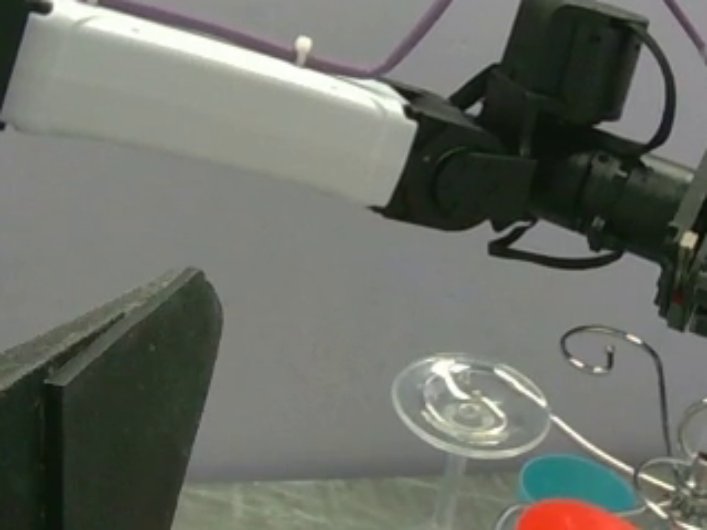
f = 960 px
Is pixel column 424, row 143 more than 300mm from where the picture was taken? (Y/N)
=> Y
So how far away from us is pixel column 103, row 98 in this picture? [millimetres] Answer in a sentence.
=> The distance from the camera to pixel column 103, row 98 is 417mm.
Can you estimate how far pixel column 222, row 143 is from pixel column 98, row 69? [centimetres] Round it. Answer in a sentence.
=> The direct distance between pixel column 98, row 69 and pixel column 222, row 143 works out to 6cm.
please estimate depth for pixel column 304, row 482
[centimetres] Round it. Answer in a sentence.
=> The distance between the lens and pixel column 304, row 482 is 90cm.
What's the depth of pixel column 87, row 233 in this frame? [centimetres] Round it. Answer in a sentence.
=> Seen from the camera, pixel column 87, row 233 lies at a depth of 78cm.
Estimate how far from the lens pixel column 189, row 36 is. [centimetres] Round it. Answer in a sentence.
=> From where the picture was taken, pixel column 189, row 36 is about 44cm away.
